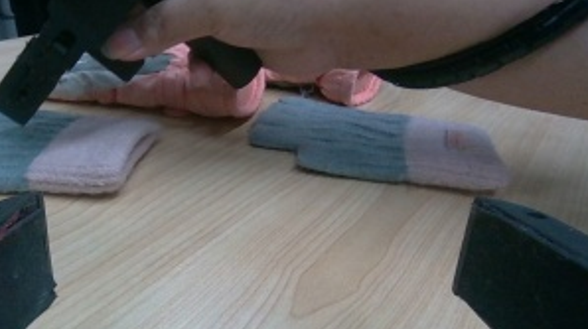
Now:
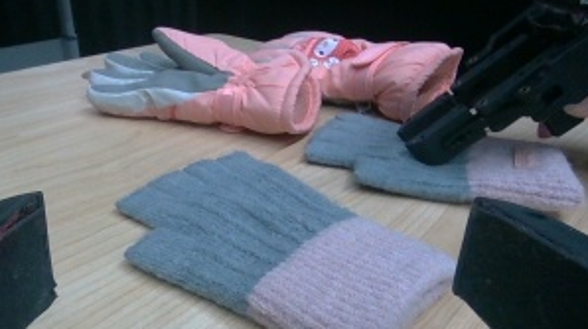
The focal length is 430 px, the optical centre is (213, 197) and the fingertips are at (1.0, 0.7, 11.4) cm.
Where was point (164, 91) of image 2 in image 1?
[104, 74]
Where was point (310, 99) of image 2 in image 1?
[254, 82]
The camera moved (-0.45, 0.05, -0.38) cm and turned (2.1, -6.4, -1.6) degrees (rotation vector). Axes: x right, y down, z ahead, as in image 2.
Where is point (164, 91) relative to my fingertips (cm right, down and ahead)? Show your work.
In image 1: (104, 74)
Lens distortion: small
With the camera's turn undone = (104, 74) rotated by (-2.1, 6.4, 1.6) degrees = (158, 91)
Disparity in x = 158 - 164 = -6 px, too small to triangulate
Depth ≈ 33.5 cm
Right of the camera = (x - centre x) * depth / focal length = (164 - 213) * 33.5 / 430 = -3.8 cm
Down from the camera = (y - centre y) * depth / focal length = (91 - 197) * 33.5 / 430 = -8.3 cm
Offset = (right, down, depth) - fingertips = (-3.8, -8.3, 33.5) - (1.0, 0.7, 11.4) = (-4.8, -9.0, 22.1) cm
Between the fingers? no
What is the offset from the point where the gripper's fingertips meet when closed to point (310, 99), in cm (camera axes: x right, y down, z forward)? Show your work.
In image 1: (254, 82)
Lens distortion: small
With the camera's turn undone = (254, 82) rotated by (-2.1, 6.4, 1.6) degrees = (306, 99)
Disparity in x = 306 - 310 = -4 px, too small to triangulate
Depth ≈ 32.0 cm
Right of the camera = (x - centre x) * depth / focal length = (310 - 213) * 32.0 / 430 = 7.2 cm
Down from the camera = (y - centre y) * depth / focal length = (99 - 197) * 32.0 / 430 = -7.3 cm
Offset = (right, down, depth) - fingertips = (7.2, -7.3, 32.0) - (1.0, 0.7, 11.4) = (6.2, -8.0, 20.6) cm
Between the fingers? no
